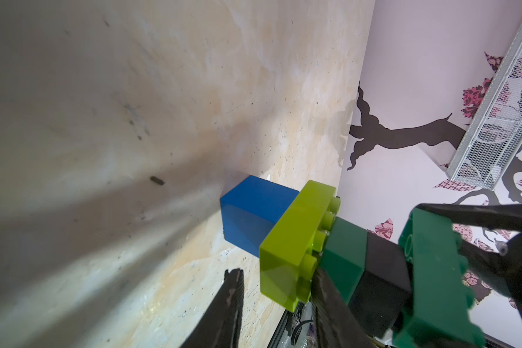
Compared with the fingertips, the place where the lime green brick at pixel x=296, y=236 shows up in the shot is higher.
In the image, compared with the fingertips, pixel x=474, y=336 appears lower.
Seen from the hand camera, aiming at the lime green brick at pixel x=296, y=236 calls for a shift up.
